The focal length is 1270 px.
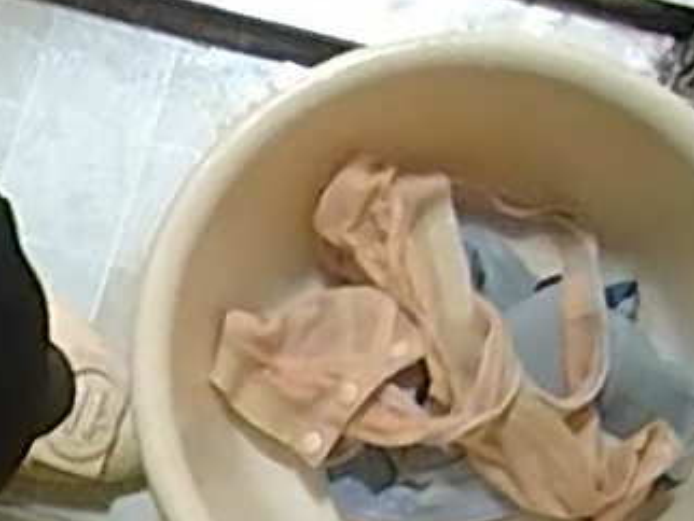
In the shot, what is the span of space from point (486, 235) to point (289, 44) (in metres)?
0.161

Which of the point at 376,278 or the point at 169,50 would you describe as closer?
the point at 376,278

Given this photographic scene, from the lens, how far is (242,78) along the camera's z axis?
76.3cm

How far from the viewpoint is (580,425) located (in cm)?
65.9

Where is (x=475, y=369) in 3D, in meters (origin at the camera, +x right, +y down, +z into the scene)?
(0.065, 0.055, 0.647)

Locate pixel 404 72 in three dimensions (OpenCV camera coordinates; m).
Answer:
(0.028, -0.093, 0.646)

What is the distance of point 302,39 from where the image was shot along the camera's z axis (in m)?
0.743

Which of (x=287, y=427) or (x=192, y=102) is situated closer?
(x=287, y=427)

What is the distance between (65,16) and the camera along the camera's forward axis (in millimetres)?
774

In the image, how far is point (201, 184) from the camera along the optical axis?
1.989 ft

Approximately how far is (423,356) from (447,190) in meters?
0.100

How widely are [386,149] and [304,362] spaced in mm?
123

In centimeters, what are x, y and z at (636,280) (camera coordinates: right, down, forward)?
(16.0, 1.2, 71.1)

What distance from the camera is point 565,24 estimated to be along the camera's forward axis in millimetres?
741

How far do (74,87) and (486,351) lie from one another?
0.300m

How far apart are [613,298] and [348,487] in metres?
0.179

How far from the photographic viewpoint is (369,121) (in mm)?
670

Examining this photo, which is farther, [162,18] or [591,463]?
[162,18]

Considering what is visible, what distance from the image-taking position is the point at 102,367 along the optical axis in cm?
69.1

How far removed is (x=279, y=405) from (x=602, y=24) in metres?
0.285

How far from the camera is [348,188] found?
0.679 m
